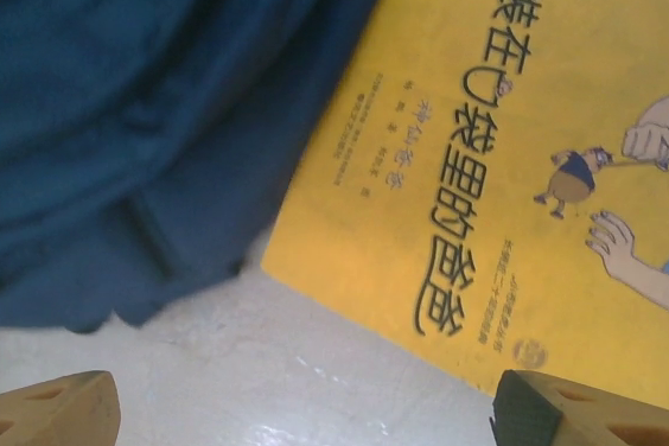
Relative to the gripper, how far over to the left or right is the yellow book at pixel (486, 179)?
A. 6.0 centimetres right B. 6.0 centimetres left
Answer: A. 6.0 centimetres right
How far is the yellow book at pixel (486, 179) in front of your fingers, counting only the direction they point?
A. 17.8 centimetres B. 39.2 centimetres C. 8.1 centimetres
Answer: C. 8.1 centimetres
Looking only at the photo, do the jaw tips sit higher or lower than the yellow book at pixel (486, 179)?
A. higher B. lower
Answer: B. lower
